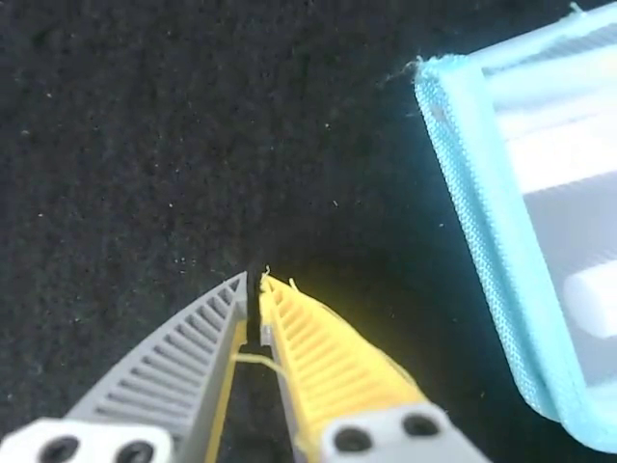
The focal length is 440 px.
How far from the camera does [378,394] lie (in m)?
0.09

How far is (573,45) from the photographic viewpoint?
0.13 meters

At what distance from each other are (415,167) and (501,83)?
0.03 metres

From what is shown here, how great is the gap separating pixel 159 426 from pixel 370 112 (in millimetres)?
109

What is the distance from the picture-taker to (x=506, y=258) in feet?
0.41

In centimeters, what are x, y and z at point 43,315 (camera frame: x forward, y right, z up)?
(14.2, -8.2, -2.9)

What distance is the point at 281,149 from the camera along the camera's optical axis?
14.3 centimetres

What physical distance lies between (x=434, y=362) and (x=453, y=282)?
0.03 meters

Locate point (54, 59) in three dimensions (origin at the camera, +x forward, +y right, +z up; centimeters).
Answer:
(14.2, -7.9, 5.4)

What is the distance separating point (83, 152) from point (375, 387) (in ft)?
0.38

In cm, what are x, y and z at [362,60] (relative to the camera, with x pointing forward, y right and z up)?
(14.3, 2.1, 5.4)

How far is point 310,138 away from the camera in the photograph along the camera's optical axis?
0.14 metres

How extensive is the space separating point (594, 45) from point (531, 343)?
8.9 centimetres

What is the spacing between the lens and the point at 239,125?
0.467ft

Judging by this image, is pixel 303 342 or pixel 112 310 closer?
pixel 303 342

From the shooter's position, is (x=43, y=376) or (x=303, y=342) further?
(x=43, y=376)

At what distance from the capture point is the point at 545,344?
0.12m

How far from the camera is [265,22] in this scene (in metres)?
0.14

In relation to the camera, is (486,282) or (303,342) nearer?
(303,342)

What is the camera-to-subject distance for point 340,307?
0.468ft

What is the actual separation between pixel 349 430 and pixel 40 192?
122 mm
